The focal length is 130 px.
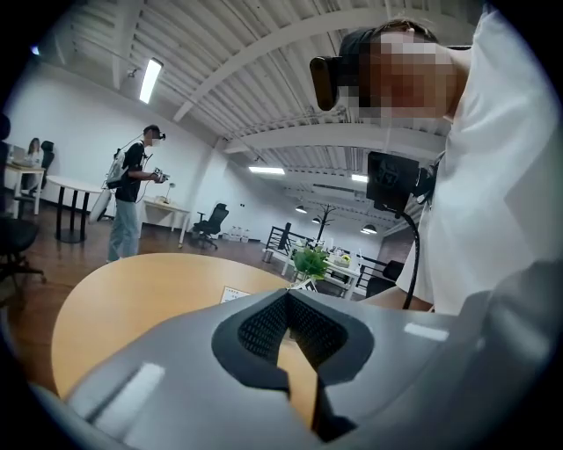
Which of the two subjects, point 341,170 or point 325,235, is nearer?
point 341,170

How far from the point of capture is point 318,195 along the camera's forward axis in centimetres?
480.5

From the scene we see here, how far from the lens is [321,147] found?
2.688 meters

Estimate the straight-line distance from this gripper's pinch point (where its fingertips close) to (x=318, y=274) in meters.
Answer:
0.472

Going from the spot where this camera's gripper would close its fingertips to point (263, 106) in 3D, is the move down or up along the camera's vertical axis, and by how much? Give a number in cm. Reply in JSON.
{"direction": "up", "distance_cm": 222.0}

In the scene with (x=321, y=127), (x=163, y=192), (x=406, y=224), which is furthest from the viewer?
(x=406, y=224)

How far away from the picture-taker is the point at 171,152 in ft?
8.170

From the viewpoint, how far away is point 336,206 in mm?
4604

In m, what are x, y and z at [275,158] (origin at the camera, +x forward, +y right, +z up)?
(3.913, -0.241, 2.050)

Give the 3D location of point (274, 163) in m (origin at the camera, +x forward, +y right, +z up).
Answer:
(4.292, -0.322, 2.081)

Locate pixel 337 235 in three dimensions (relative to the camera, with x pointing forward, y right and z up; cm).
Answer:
(481.6, 204.7, -46.9)

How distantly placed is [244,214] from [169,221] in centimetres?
271.7

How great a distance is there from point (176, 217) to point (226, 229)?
5.989 feet

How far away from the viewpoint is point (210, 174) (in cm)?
344.2

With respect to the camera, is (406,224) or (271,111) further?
(406,224)

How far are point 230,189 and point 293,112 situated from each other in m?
3.248

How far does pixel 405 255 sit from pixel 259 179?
5.833 m

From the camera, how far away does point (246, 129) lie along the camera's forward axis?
9.198 feet

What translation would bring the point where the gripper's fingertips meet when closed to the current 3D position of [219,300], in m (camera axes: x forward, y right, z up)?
(0.347, -0.263, -0.253)

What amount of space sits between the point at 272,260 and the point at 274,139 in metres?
3.235

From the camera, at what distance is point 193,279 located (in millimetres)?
509

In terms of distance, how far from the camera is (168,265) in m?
0.507

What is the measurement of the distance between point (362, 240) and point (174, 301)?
5.263 m

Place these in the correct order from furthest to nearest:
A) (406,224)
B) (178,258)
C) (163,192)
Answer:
(406,224) > (163,192) > (178,258)

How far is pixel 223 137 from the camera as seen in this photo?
3372 millimetres

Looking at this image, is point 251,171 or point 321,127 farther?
point 251,171

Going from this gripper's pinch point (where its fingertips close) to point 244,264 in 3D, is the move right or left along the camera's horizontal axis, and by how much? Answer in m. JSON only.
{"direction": "left", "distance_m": 0.295}
